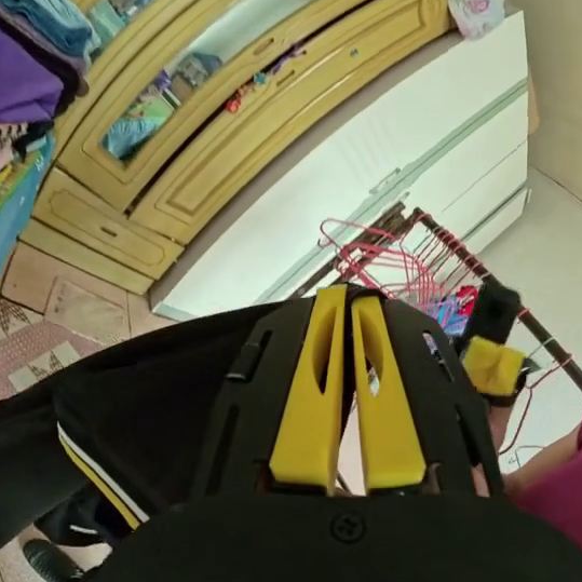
Report the depth value at the surface at (321, 211).
Options: 517 cm | 169 cm | 356 cm | 245 cm
245 cm

How much is the distance from the surface at (501, 91) to the surface at (296, 210)?
Options: 229 cm | 62 cm | 119 cm | 32 cm
229 cm

Compute the depth of the surface at (296, 210) in camera coordinates.
Options: 111 cm | 53 cm | 234 cm | 25 cm
234 cm

camera to the surface at (272, 104) distance pls
Options: 170 cm | 81 cm
170 cm

Looking at this photo, what's the depth of the surface at (278, 162)?
Options: 114 cm | 207 cm
207 cm

Say the depth of the surface at (501, 91).
Options: 204 cm | 324 cm
204 cm

